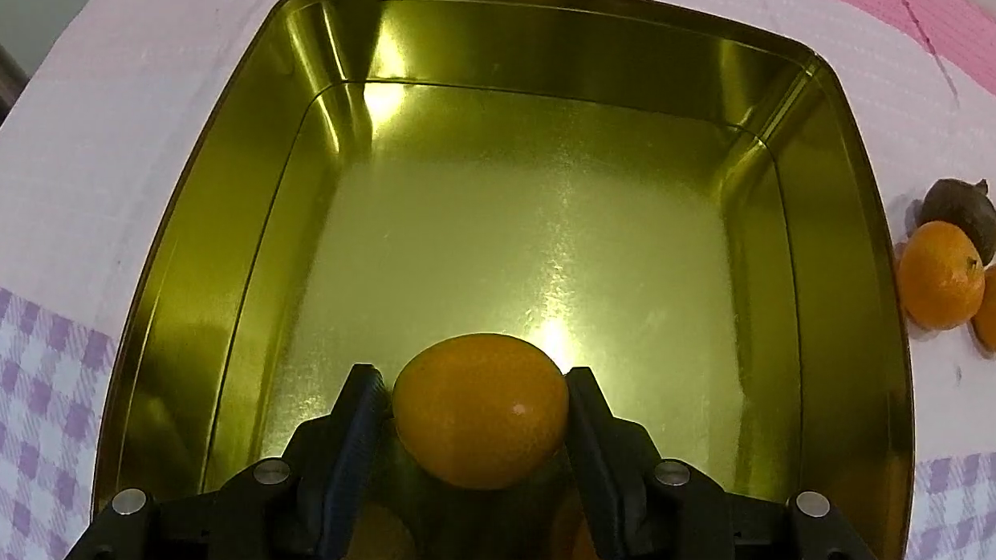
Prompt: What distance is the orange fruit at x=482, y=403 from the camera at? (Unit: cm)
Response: Approximately 9.5 cm.

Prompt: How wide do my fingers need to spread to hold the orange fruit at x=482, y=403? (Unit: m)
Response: Approximately 0.037 m.

